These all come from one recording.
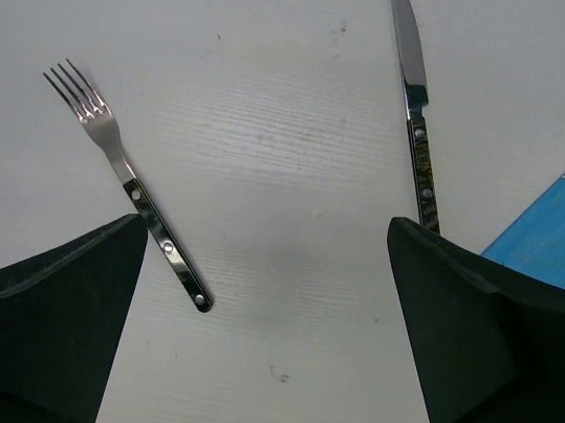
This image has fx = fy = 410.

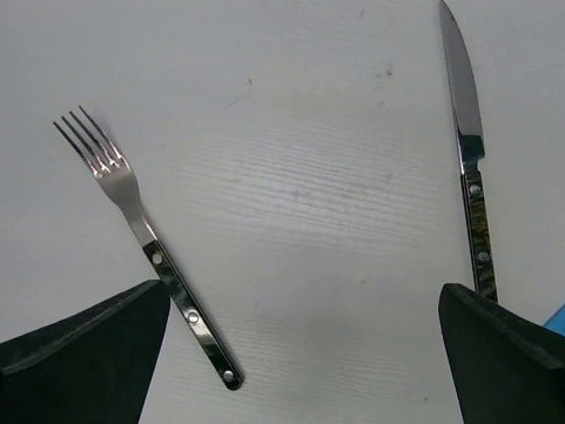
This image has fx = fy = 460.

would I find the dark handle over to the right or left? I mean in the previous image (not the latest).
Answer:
right
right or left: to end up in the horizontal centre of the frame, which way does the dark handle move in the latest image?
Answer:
left
